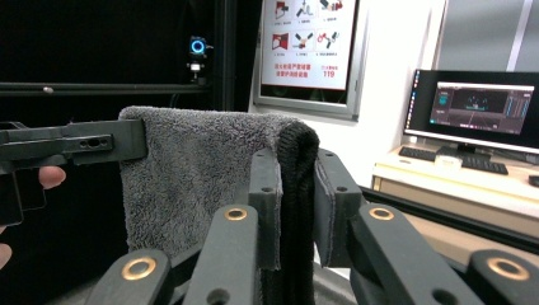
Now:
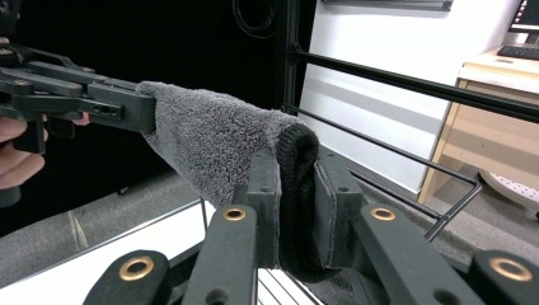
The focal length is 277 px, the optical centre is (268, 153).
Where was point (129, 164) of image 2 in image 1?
[31, 283]
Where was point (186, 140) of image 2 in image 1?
moved
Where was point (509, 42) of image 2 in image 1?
[405, 143]
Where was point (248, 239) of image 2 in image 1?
on the gripper
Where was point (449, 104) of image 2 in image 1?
hidden
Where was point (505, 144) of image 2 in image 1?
[419, 232]
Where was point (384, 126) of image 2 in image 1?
hidden
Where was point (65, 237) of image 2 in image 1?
out of view
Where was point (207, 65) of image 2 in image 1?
hidden
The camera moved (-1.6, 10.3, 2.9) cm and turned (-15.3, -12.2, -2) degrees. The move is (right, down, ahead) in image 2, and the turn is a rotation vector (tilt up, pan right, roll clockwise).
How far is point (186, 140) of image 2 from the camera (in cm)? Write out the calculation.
Same point in image 1: it moved, so can't triangulate
Depth by eye: about 16.3 cm
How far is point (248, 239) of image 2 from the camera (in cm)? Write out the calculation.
Same point in image 1: it moves with the camera, so can't triangulate
Depth by eye: about 5.9 cm
